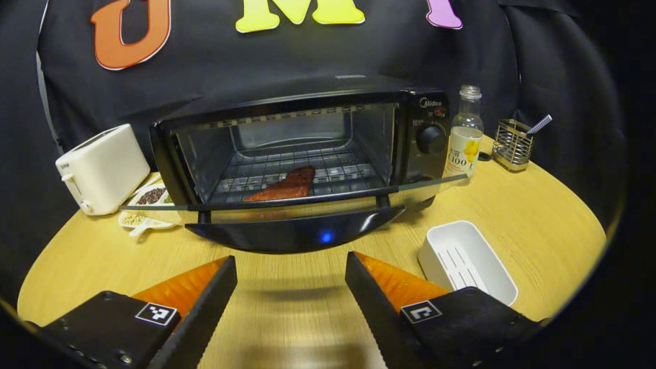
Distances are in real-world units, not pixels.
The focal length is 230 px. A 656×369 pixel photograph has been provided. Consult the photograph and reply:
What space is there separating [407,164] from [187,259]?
299 millimetres

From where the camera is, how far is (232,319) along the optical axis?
18.0 centimetres

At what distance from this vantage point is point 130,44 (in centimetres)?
30.5

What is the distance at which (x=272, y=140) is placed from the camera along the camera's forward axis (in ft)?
1.392

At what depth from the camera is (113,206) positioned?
11.63 inches

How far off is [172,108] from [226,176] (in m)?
0.311

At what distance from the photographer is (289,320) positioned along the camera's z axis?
18.6 cm

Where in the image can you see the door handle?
(295, 232)

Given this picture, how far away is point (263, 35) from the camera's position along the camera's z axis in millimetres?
412

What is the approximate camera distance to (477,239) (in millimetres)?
211

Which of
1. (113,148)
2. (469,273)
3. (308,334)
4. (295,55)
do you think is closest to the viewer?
(308,334)

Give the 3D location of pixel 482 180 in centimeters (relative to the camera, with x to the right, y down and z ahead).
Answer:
(29.2, 0.1, 36.1)

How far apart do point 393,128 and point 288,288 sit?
22.0 cm

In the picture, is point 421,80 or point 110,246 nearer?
point 110,246

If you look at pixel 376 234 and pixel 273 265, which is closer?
pixel 273 265

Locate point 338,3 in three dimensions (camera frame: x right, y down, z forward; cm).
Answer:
(4.9, -50.0, 40.1)

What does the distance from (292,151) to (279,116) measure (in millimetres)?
213

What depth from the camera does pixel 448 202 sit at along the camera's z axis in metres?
0.325
